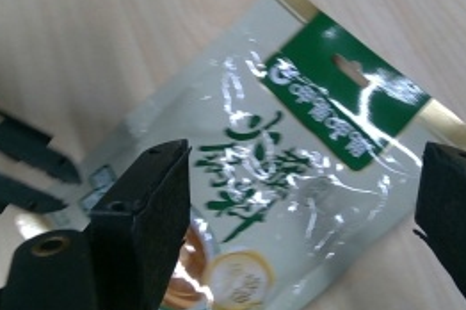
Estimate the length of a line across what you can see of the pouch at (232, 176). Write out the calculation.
Real span ≈ 13.0 cm
Endpoints: (157, 93), (331, 284)
Span in pixels = √((331 − 157)² + (284 − 93)²) = 258 px
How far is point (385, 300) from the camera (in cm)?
16.7
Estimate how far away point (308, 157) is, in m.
0.182
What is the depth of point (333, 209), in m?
0.174
